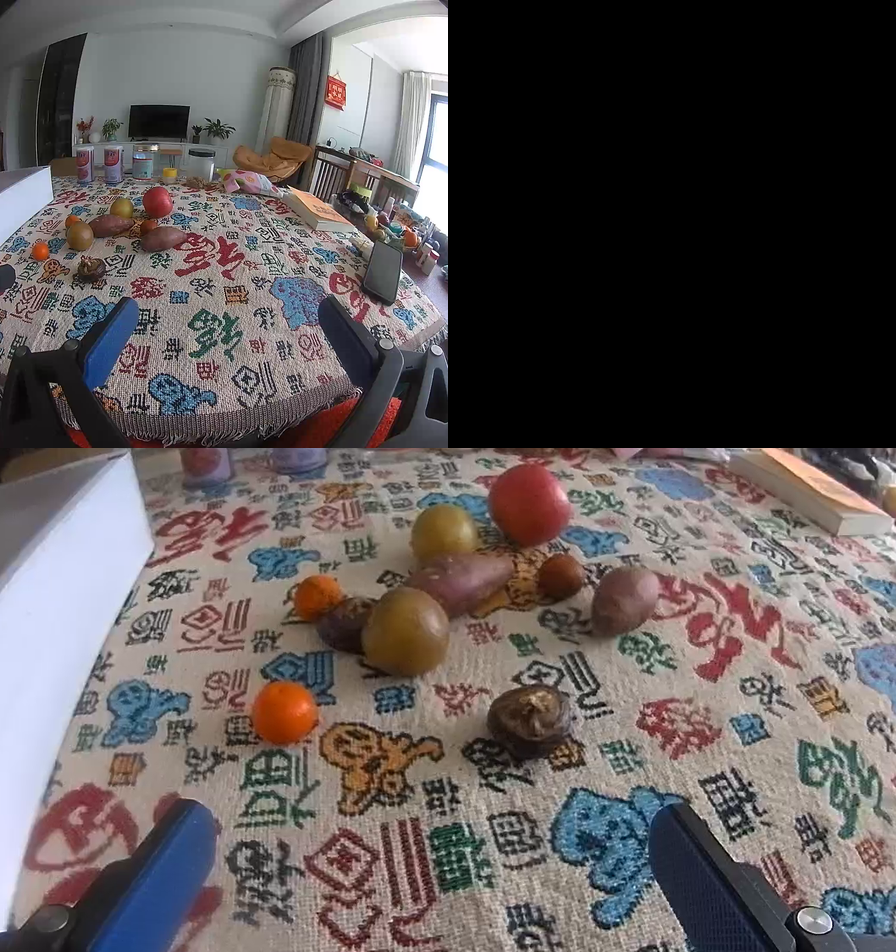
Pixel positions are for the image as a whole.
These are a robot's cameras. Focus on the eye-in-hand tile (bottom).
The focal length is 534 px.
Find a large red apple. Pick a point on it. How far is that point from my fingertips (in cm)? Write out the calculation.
Where the fingertips would meet: pixel (427, 793), depth ≈ 13.1 cm
Large red apple: pixel (529, 504), depth ≈ 38.5 cm
Ahead = object depth - fingertip depth = 38.5 - 13.1 = 25.4 cm
Right of the fingertips ≈ 7.7 cm
Down from the fingertips ≈ -14.8 cm
Distance = sqrt(ahead^2 + right^2 + down^2) = sqrt(25.4^2 + 7.7^2 + (-14.8)^2) = 30.4 cm
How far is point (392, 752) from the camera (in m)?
0.26
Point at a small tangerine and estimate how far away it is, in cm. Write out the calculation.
Pixel: (284, 712)
Edges: (250, 712), (319, 712)
Span in the image = 319 - 250 = 69 px
Physical span ≈ 3.5 cm
Distance from the camera = focal length * physical span / span in the image = 534 * 3.5 / 69 = 27.1 cm
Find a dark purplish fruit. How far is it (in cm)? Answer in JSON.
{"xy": [348, 623], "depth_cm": 31.4}
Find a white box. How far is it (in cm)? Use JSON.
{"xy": [2, 635], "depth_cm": 21.2}
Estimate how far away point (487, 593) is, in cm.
34.3
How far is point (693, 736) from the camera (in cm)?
25.7
